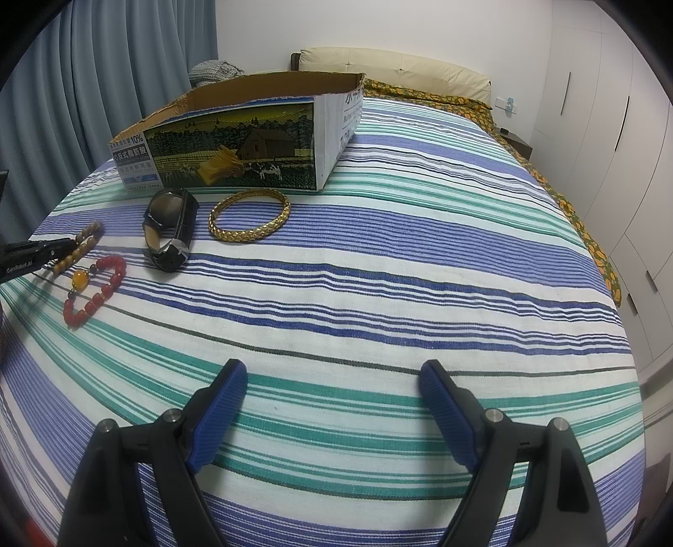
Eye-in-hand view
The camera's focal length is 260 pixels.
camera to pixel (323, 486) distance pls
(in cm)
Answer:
8.4
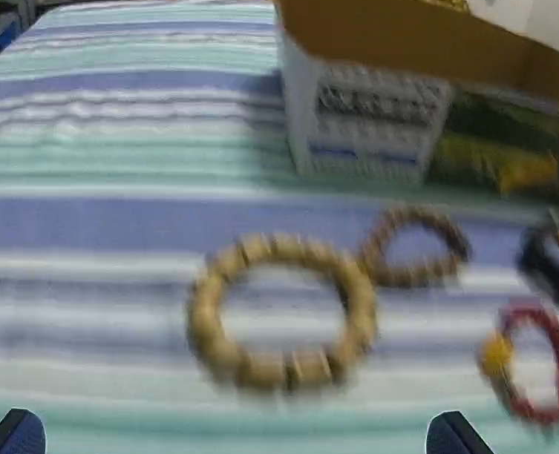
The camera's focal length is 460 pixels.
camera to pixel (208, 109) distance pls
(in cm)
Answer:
35.3
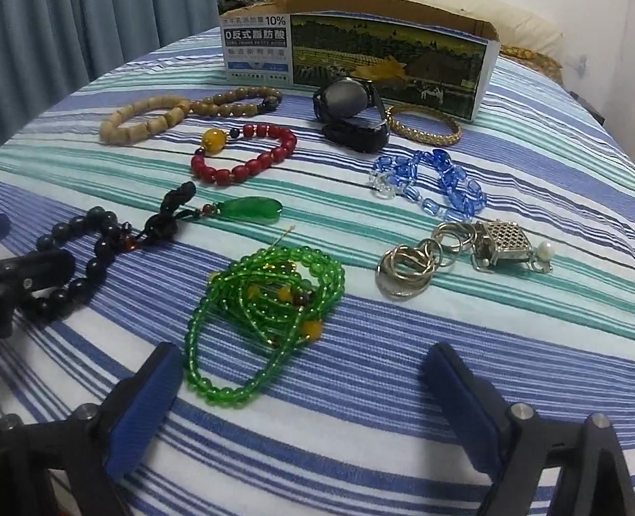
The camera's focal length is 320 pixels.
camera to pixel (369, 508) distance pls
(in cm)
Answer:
8.0
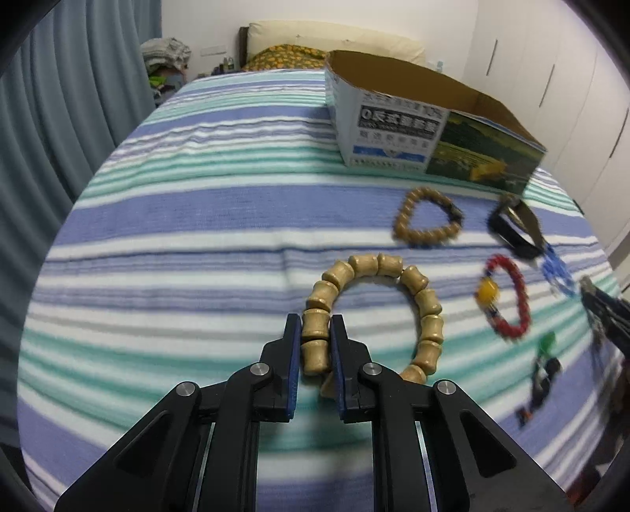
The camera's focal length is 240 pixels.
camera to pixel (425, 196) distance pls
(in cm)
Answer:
20.1
